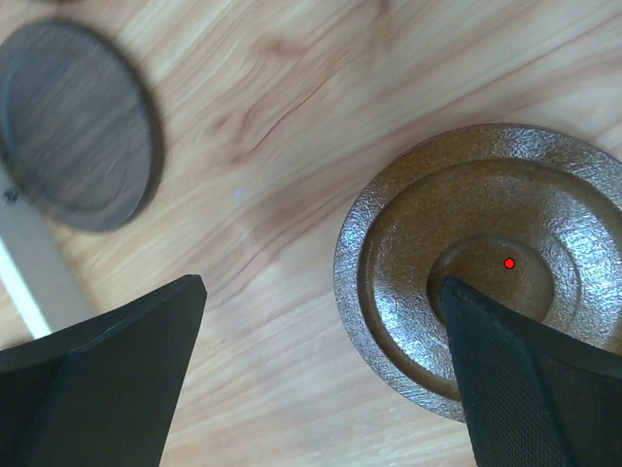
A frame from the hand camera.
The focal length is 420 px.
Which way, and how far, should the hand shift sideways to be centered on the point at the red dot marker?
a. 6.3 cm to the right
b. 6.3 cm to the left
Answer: a
